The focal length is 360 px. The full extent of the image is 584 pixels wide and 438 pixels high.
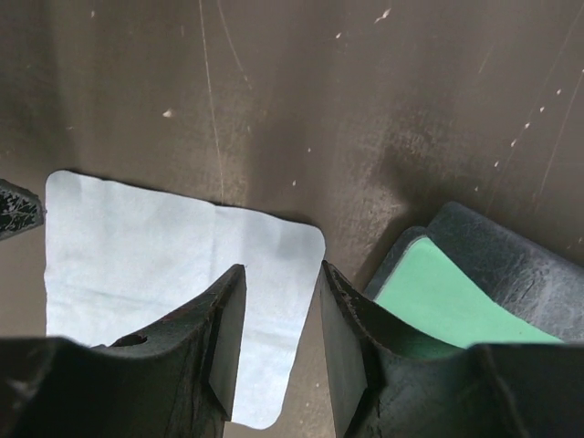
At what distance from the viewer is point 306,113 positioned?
155mm

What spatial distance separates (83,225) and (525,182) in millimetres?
212

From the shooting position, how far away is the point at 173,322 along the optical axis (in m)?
0.086

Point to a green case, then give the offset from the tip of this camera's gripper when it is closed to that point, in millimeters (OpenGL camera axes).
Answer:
(447, 306), offset (84, -23, -33)

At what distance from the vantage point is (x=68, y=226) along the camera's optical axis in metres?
0.177

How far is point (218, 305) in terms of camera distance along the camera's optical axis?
0.098m

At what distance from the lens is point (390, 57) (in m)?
0.147

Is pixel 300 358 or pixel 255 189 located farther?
pixel 300 358

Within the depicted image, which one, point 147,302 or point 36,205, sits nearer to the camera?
point 36,205

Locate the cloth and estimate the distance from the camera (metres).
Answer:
[165,256], 0.181 metres

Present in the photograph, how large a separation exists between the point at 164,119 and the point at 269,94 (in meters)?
0.048

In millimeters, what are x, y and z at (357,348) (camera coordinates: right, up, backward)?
(13, -26, -73)

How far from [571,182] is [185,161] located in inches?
6.96

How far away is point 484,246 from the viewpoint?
10.7 centimetres

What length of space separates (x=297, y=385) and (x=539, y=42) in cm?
20.3

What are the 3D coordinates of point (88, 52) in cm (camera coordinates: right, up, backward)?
(-8.6, 7.2, -15.0)

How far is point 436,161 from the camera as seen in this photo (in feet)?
0.526

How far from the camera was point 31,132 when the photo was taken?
0.162m

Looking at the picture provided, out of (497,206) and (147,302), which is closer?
(497,206)
